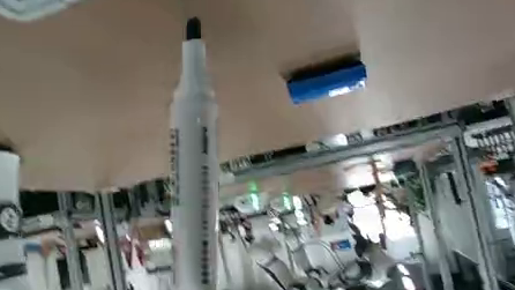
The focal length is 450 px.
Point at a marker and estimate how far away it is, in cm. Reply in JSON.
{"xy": [194, 192], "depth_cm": 13.9}
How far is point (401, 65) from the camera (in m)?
0.699
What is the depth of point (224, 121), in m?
0.843
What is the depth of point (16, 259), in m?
0.721
